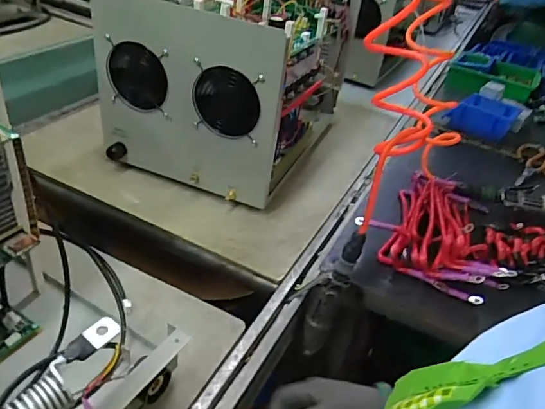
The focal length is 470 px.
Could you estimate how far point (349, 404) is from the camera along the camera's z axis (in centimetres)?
47.7

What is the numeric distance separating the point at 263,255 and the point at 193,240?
0.113 meters

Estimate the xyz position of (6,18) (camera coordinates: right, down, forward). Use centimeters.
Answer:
(-78.7, -54.9, 140.6)

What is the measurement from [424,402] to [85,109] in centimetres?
92.3

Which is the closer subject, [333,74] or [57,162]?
[57,162]

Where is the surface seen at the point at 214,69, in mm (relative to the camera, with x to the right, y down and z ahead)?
(-83, -195, 686)

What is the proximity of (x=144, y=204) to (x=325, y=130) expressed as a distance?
47.9cm

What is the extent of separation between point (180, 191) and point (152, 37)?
0.860ft

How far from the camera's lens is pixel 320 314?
663 mm

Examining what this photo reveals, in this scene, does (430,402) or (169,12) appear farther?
(169,12)

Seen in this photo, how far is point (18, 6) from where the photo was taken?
1472mm

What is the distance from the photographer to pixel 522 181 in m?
1.014

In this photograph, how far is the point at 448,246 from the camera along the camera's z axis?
2.239ft

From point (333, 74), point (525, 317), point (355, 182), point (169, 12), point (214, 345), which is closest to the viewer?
point (525, 317)

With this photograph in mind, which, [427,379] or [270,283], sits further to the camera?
[270,283]

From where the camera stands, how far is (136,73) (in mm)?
755

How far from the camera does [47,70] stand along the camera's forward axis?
1.231 meters

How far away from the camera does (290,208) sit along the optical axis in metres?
0.836

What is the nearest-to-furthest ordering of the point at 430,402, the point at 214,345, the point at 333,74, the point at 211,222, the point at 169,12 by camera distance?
the point at 430,402, the point at 214,345, the point at 169,12, the point at 211,222, the point at 333,74

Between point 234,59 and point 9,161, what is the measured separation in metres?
0.326

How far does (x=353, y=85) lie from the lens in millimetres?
1344

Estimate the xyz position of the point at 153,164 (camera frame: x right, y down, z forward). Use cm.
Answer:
(-20.8, -7.0, 82.9)

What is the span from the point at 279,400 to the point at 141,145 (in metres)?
0.502
